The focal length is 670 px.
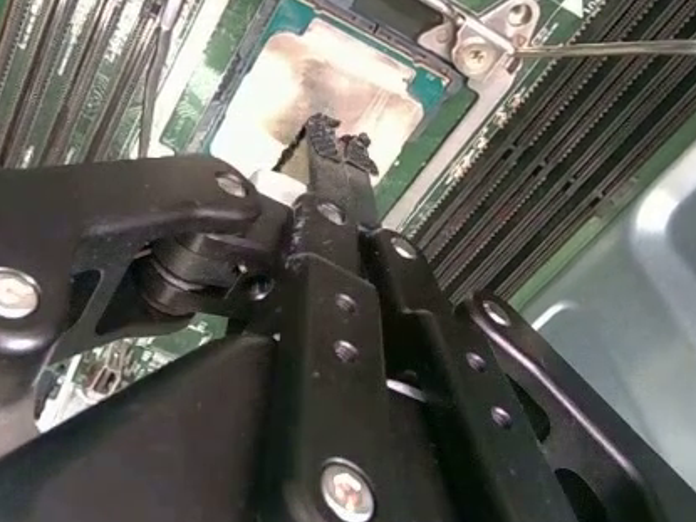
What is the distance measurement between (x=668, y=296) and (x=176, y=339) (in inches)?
5.63

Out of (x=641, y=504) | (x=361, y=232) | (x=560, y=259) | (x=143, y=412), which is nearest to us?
(x=143, y=412)

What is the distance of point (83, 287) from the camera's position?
0.301 feet

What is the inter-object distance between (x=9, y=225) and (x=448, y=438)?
59 millimetres

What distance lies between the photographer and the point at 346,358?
85 mm

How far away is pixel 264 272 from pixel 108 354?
12.1 cm

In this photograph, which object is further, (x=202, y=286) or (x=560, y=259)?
(x=560, y=259)

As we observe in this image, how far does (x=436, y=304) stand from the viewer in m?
0.115

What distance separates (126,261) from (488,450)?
2.16 inches

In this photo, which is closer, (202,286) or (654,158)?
(202,286)

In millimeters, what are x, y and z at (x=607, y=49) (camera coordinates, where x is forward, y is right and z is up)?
(158, 61, 50)

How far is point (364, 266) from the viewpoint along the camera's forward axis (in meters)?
0.124

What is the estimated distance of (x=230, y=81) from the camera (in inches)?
6.21

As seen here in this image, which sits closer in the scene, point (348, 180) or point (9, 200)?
point (9, 200)

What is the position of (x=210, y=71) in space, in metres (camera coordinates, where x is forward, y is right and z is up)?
(0.157, -0.033, 0.046)

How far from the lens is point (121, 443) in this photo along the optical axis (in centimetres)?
6.2

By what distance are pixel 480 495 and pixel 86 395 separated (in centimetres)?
18.0

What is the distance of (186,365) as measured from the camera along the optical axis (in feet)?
0.252

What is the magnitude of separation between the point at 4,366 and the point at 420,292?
0.230 ft

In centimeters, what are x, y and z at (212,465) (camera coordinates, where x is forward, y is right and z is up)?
(6.6, -1.3, -2.0)

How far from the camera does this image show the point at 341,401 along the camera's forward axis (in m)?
0.075

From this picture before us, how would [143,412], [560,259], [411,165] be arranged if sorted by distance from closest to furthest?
[143,412] < [411,165] < [560,259]

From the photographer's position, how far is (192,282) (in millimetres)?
107
